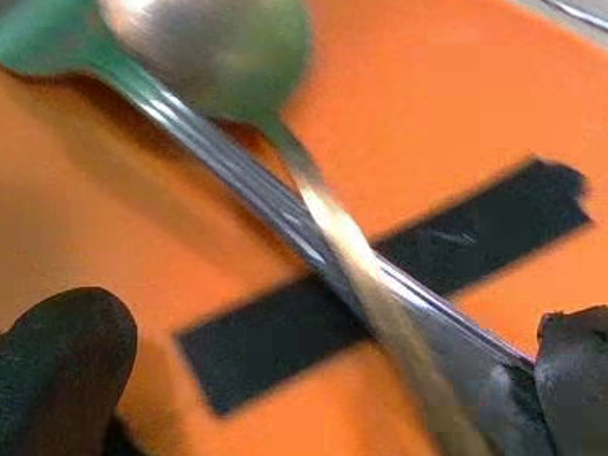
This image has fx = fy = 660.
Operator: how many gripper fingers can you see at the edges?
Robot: there are two gripper fingers, one on each side.
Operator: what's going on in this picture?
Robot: a gripper is held over an orange surface where two shiny metal utensils cross on top of a black strip.
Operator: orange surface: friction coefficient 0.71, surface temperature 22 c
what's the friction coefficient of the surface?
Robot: 0.71
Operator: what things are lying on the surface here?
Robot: two metal utensils and a black strip
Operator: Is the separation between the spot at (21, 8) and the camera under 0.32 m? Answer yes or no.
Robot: Yes.
